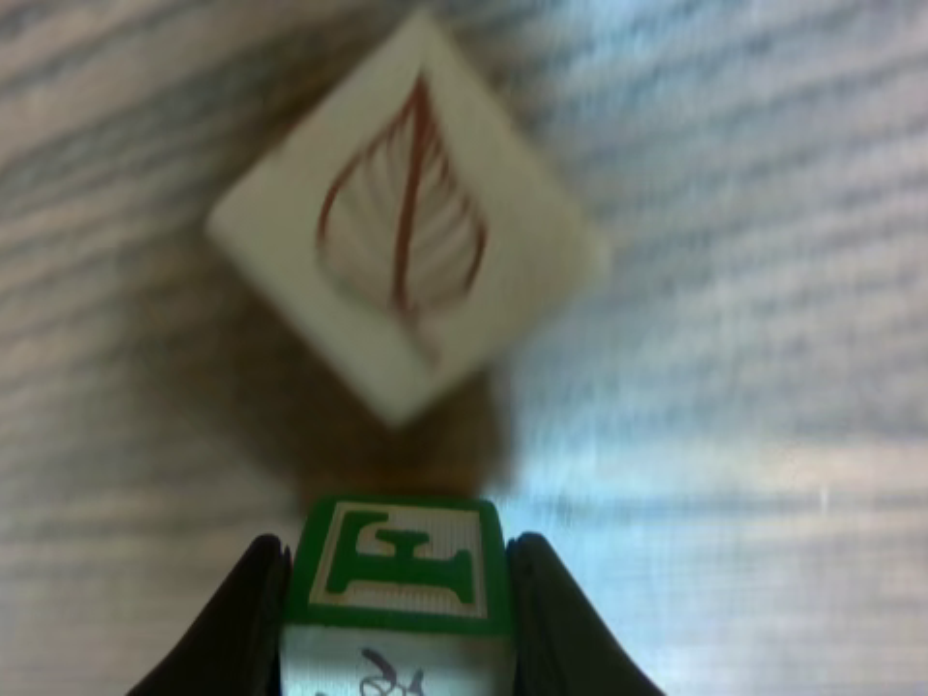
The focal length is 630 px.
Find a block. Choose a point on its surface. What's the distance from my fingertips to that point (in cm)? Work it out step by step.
Where the fingertips would meet: at (383, 571), depth ≈ 9.5 cm
Block: at (397, 609), depth ≈ 7.7 cm
Forward = object depth - fingertip depth = 7.7 - 9.5 = -1.8 cm
Right of the fingertips ≈ 0.2 cm
Down from the fingertips ≈ -0.2 cm
Total distance = √(forward² + right² + down²) = √((-1.8)² + 0.2² + (-0.2)²) = 1.8 cm
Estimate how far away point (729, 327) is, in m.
0.093
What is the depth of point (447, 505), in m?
0.097
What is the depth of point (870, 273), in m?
0.088
